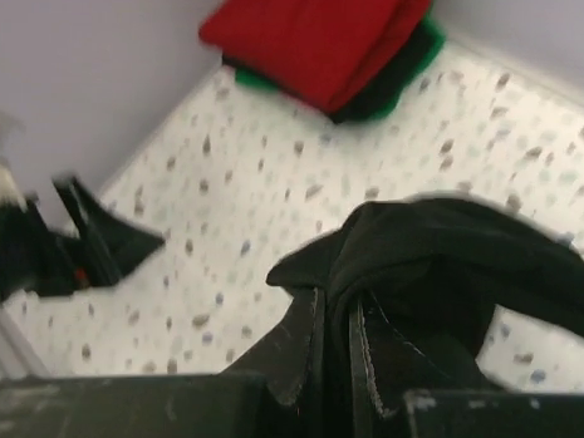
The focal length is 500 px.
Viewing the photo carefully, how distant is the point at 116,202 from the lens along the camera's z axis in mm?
769

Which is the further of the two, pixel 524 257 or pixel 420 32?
pixel 420 32

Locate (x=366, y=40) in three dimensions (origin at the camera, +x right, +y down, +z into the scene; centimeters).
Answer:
(8.7, -20.8, 57.5)

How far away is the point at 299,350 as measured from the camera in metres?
0.089

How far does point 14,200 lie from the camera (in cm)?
40.8

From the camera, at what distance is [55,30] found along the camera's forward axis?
0.658 m

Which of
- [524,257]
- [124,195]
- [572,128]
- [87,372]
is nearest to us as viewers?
[524,257]

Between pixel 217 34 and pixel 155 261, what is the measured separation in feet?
1.054

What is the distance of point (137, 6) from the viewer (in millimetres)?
710

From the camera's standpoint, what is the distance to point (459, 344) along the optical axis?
0.157m

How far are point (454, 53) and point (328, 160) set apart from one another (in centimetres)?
22.9

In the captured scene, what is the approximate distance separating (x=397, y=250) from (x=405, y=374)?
6.5 centimetres

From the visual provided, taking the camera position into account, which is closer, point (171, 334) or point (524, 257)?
point (524, 257)

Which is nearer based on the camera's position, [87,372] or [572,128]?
[572,128]

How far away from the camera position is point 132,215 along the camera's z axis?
74.9 centimetres

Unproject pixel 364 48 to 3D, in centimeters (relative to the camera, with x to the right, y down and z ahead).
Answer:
(8.5, -19.8, 57.3)

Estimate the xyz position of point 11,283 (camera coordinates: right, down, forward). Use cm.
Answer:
(-21.0, 4.9, 39.2)

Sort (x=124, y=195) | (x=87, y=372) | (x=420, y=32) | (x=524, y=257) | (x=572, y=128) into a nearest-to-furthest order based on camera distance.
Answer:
(x=524, y=257) < (x=572, y=128) < (x=420, y=32) < (x=87, y=372) < (x=124, y=195)

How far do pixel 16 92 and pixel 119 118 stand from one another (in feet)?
0.498

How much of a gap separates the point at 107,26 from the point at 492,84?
524 mm

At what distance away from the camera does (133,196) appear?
2.497ft

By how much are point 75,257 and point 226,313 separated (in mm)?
244

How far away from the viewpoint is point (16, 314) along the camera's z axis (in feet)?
2.470
